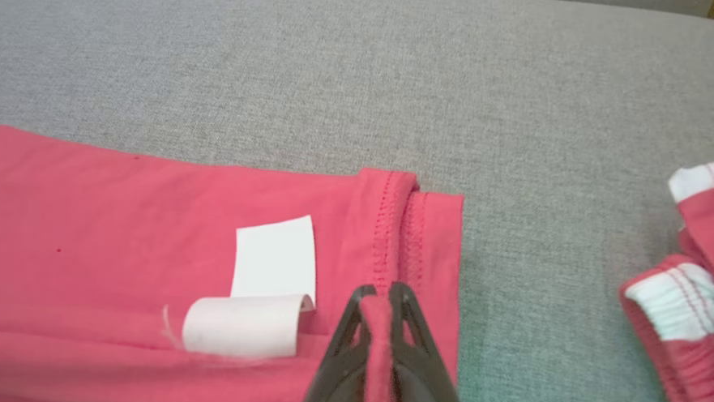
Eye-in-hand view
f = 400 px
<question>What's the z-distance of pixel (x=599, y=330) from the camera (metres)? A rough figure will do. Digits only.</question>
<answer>0.13</answer>
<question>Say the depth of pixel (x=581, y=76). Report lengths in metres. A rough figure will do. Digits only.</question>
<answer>0.20</answer>
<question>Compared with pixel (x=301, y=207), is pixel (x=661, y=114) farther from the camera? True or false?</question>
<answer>True.</answer>
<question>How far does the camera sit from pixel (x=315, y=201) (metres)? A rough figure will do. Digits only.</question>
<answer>0.14</answer>
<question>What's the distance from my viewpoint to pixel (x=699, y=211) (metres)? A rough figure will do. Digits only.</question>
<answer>0.12</answer>
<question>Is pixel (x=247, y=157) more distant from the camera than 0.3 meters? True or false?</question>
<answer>False.</answer>
